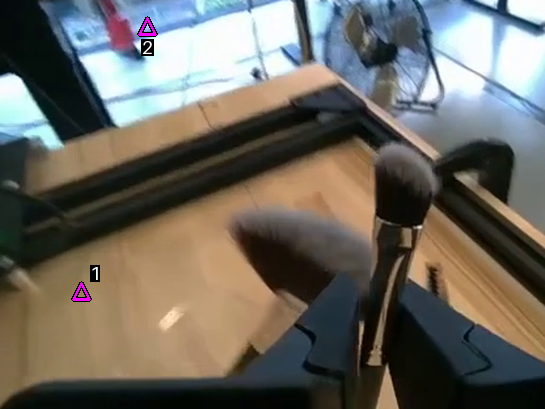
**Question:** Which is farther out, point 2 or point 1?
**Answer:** point 2

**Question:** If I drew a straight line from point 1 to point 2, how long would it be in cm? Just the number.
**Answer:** 315.9

